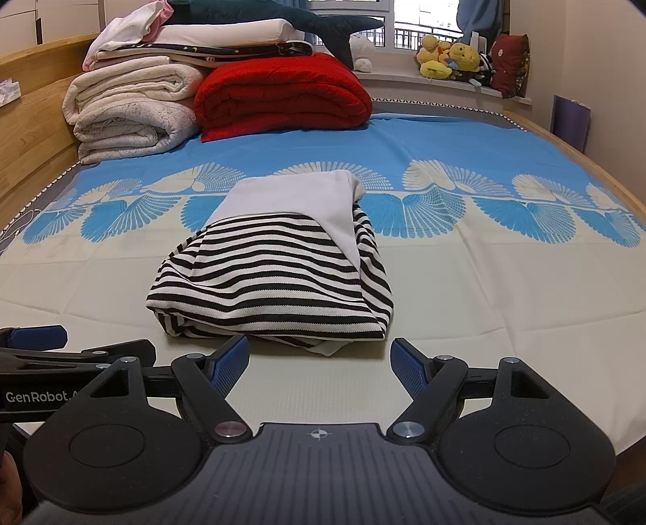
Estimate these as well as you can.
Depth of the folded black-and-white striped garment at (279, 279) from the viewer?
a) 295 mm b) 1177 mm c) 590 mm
a) 295 mm
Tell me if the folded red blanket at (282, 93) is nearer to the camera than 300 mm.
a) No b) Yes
a) No
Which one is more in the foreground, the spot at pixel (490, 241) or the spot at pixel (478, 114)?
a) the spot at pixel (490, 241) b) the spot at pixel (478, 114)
a) the spot at pixel (490, 241)
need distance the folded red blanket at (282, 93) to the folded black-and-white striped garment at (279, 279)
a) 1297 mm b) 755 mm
b) 755 mm
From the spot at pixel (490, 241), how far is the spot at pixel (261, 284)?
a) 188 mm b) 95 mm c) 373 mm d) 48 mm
c) 373 mm
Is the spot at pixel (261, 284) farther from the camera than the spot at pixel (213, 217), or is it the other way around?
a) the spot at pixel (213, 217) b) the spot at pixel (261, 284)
a) the spot at pixel (213, 217)
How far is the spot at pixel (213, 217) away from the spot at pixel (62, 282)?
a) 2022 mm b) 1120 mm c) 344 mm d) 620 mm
c) 344 mm
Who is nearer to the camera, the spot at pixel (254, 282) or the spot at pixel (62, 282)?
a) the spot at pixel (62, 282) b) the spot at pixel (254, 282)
b) the spot at pixel (254, 282)
